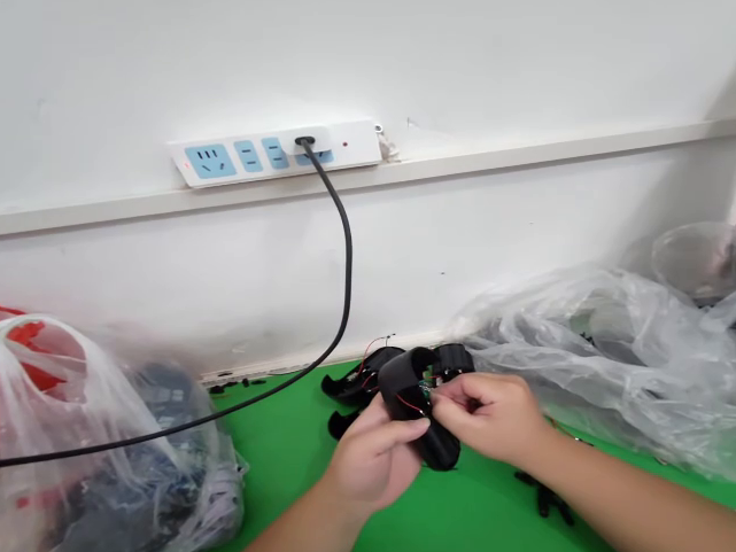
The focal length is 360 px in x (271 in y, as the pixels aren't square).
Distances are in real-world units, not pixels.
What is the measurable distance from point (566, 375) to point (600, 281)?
0.18 meters

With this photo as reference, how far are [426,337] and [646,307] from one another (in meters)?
0.31

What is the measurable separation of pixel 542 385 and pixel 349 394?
0.25 m

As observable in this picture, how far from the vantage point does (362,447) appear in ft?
0.87

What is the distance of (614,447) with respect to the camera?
322mm

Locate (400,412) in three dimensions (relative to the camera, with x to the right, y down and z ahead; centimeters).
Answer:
(2.9, 15.3, 29.5)

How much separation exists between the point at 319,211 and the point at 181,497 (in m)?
0.36

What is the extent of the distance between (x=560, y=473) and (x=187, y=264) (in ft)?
1.49

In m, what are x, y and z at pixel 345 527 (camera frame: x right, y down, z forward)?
(-0.016, 0.248, 0.260)

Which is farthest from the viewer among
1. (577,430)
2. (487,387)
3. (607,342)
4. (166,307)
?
(166,307)

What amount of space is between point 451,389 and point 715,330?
282 millimetres

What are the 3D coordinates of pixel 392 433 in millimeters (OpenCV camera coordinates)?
(20, 161, 269)

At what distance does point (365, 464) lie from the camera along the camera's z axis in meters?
0.26

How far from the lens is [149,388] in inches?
17.04

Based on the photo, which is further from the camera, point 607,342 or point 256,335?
point 256,335

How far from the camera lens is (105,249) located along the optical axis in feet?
1.41

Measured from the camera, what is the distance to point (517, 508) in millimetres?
293

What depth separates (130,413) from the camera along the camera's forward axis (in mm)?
314

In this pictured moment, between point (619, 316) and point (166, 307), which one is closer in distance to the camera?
point (619, 316)

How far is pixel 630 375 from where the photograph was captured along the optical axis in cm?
26.8

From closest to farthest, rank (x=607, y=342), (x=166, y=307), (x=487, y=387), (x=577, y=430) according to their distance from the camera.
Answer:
(x=487, y=387) → (x=577, y=430) → (x=607, y=342) → (x=166, y=307)

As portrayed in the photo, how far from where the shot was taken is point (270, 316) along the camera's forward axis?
0.51m

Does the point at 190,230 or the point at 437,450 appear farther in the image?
the point at 190,230
